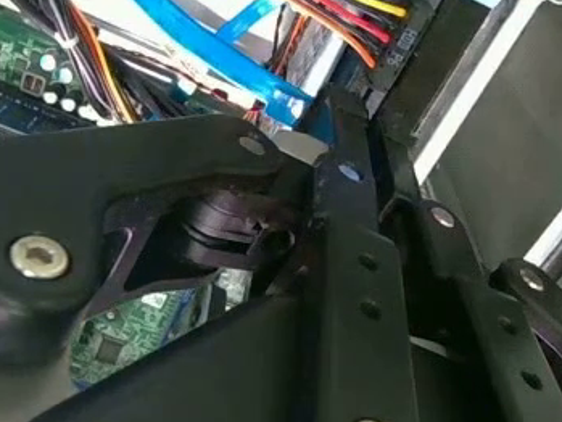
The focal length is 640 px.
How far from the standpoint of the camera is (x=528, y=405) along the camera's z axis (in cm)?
7.8

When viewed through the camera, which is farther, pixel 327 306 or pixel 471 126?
pixel 471 126

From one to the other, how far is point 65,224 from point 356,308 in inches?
1.43

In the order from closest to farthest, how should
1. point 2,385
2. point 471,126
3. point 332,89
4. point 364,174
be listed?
point 2,385 < point 364,174 < point 332,89 < point 471,126

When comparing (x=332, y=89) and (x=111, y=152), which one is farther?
(x=332, y=89)

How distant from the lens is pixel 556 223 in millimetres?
177

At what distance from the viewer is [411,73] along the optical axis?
170 mm

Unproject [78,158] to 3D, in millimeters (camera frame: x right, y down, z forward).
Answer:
(-27, -7, 87)

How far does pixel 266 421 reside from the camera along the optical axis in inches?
2.75

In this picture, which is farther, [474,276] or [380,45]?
[380,45]

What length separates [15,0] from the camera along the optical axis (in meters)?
0.234

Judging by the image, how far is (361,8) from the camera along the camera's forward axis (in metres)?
0.157

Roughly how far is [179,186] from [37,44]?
0.253m

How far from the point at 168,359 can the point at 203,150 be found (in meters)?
0.040

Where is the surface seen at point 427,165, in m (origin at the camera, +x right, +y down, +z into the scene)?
(0.042, -0.013, 0.182)

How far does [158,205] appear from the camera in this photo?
0.313 feet

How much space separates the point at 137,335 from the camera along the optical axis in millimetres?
412

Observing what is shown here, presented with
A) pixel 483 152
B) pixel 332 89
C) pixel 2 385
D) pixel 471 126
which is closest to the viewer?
pixel 2 385

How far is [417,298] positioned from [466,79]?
0.083 m

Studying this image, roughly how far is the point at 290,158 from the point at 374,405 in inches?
2.39

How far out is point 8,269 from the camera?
0.222 feet

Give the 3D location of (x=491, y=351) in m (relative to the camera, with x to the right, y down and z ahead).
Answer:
(0.028, 0.019, 0.085)

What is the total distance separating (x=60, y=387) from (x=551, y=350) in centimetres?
7.9
